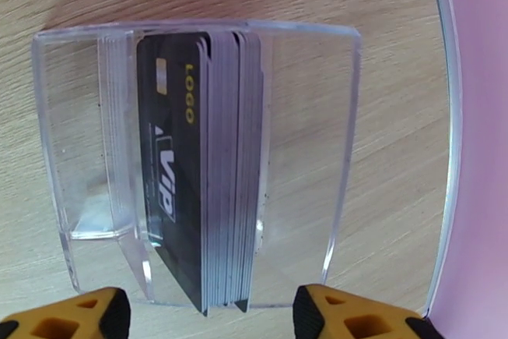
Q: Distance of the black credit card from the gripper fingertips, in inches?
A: Around 2.3 inches
